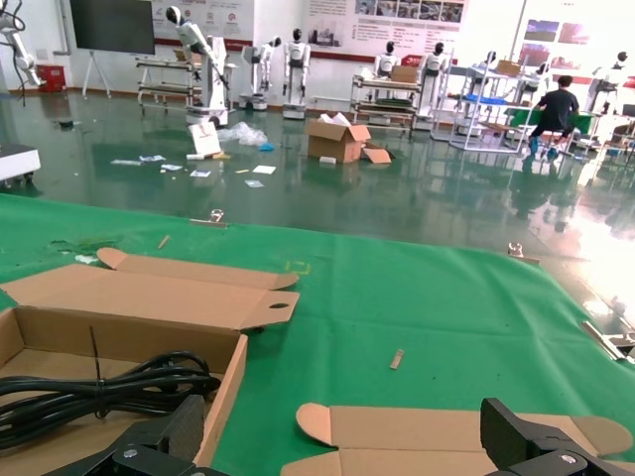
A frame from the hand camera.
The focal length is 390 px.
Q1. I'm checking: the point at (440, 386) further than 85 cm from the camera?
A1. no

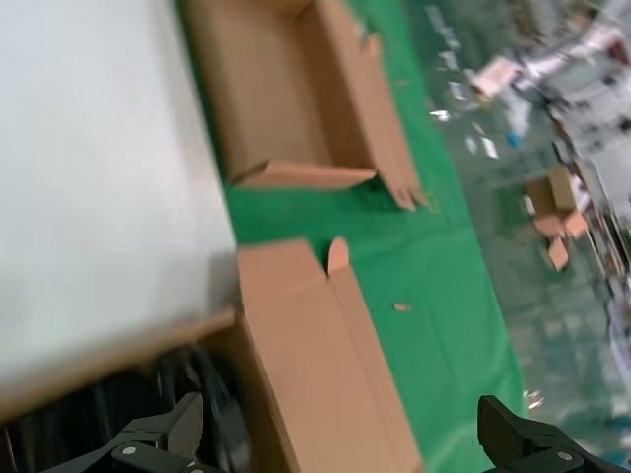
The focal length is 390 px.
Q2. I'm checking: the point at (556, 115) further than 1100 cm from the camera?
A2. no

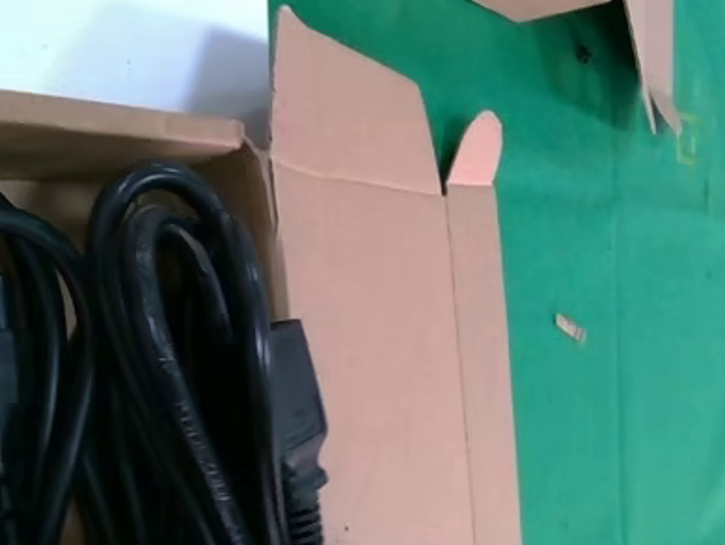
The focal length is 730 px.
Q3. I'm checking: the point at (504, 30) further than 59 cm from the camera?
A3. no

